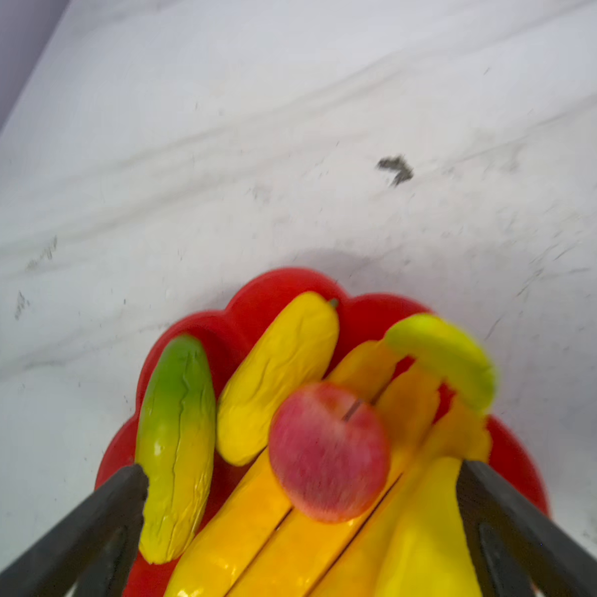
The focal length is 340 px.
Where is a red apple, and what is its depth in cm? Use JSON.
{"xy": [329, 446], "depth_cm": 16.0}
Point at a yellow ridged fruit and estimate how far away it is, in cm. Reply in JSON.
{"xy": [286, 361], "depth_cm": 20.5}
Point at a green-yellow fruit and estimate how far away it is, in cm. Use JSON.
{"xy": [176, 419], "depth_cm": 19.7}
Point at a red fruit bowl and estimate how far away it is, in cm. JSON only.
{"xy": [230, 330], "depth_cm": 24.0}
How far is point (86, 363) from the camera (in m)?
0.312
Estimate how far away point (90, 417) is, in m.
0.294
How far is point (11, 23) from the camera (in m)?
0.478
